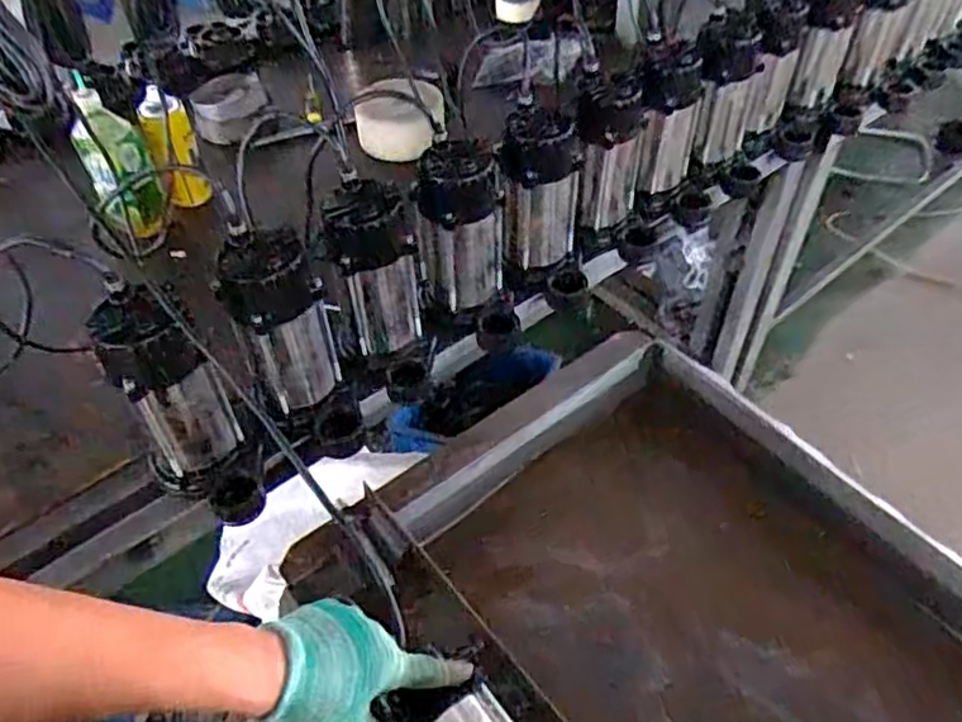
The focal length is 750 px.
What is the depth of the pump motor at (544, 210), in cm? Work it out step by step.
Edges: (530, 103), (543, 287)
True size ~ 23.8 cm
Size in pixels = sqrt((543 - 530)**2 + (287 - 103)**2) = 184 px
Distance from the camera = focal length * true size / size in pixels = 750 * 23.8 / 184 = 97.0 cm
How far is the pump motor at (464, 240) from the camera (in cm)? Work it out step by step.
Edges: (452, 139), (471, 332)
True size ~ 24.3 cm
Size in pixels = sqrt((471 - 452)**2 + (332 - 139)**2) = 194 px
Distance from the camera = focal length * true size / size in pixels = 750 * 24.3 / 194 = 93.9 cm
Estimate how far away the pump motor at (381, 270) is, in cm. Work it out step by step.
Edges: (351, 179), (400, 360)
True size ~ 22.1 cm
Size in pixels = sqrt((400 - 351)**2 + (360 - 179)**2) = 188 px
Distance from the camera = focal length * true size / size in pixels = 750 * 22.1 / 188 = 88.2 cm
